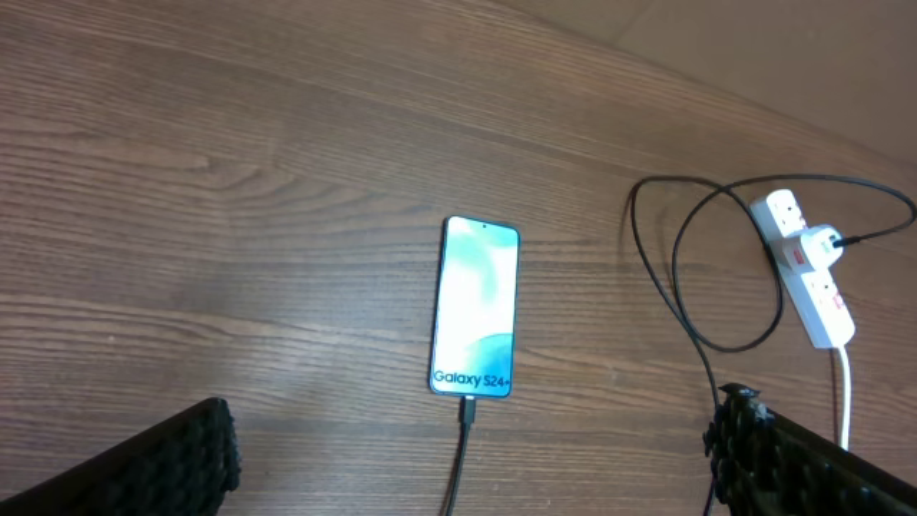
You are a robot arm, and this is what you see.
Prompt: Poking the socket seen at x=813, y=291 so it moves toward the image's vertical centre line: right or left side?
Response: Right.

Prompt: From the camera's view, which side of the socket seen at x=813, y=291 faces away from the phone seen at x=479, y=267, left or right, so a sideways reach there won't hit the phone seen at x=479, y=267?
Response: Right.

